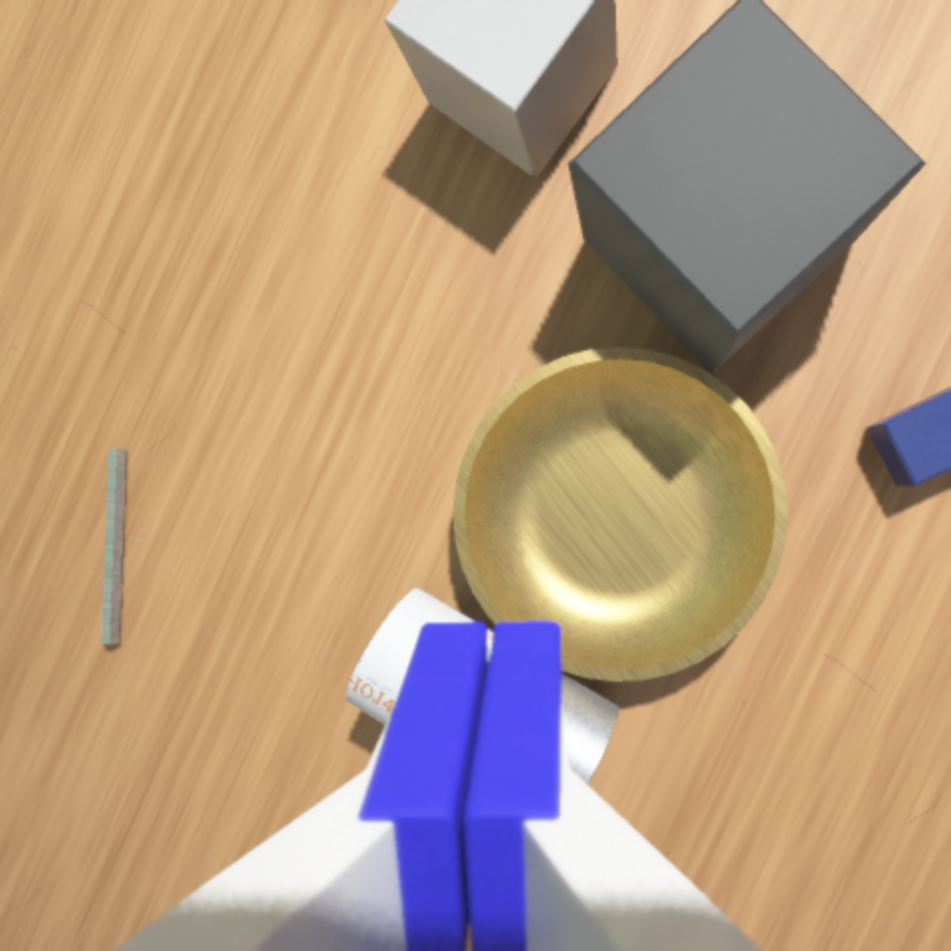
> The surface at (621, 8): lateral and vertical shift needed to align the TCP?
right by 2.7 centimeters, up by 11.8 centimeters
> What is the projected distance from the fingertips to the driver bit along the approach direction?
10.3 centimeters
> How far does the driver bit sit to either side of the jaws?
left by 11.8 centimeters
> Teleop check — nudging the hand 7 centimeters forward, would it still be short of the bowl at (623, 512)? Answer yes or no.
yes
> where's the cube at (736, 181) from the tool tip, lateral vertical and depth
right by 4.6 centimeters, up by 7.1 centimeters, forward by 7.2 centimeters
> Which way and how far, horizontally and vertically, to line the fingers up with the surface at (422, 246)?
left by 2.9 centimeters, up by 5.5 centimeters
